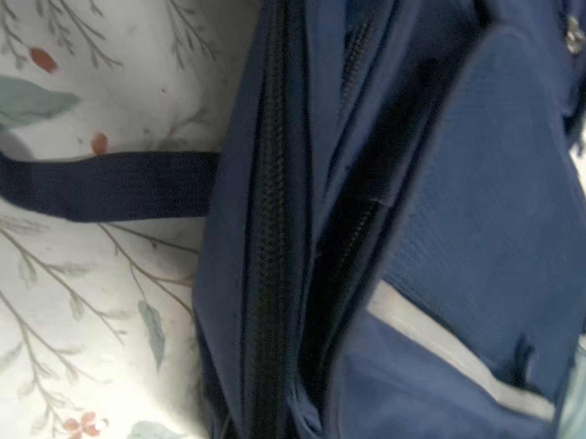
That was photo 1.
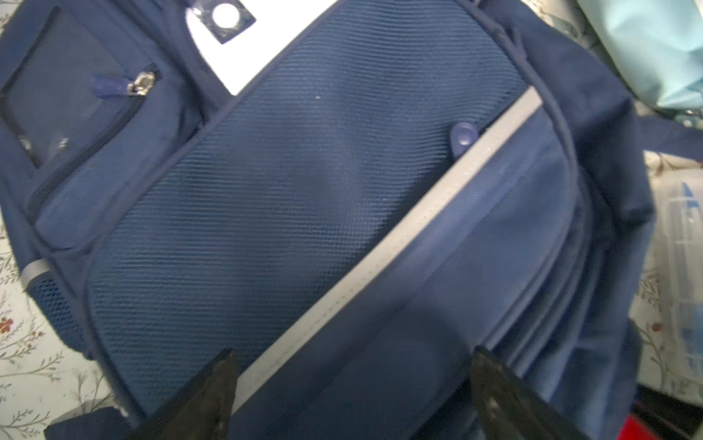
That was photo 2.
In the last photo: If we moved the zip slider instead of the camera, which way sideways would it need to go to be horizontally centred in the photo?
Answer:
right
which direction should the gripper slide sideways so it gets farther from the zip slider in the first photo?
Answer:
left
